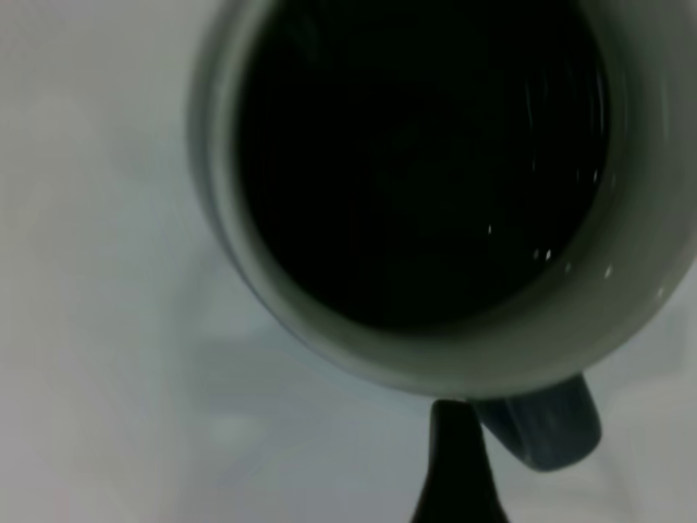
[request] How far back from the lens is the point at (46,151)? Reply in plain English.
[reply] The depth of the point at (46,151) is 19.0 cm.
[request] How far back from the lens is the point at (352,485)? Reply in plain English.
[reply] The depth of the point at (352,485) is 23.4 cm.
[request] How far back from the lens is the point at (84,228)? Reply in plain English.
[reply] The depth of the point at (84,228) is 19.7 cm.
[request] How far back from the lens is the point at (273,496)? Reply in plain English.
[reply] The depth of the point at (273,496) is 22.9 cm.
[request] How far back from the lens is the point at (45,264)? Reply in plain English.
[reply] The depth of the point at (45,264) is 19.7 cm.
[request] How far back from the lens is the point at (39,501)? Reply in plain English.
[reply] The depth of the point at (39,501) is 21.4 cm.
